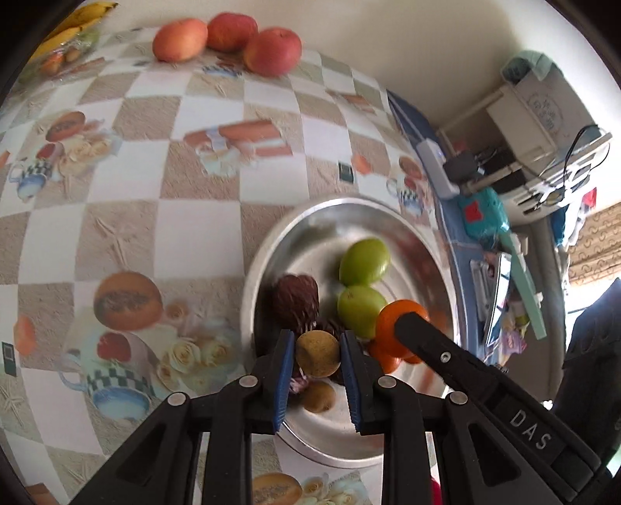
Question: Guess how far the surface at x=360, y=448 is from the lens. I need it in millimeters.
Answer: 149 millimeters

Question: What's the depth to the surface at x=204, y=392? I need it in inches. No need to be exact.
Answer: 5 inches

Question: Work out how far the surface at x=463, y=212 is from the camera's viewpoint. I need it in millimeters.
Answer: 386 millimeters

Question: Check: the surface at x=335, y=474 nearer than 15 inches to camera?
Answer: yes

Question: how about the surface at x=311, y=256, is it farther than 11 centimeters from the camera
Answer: yes

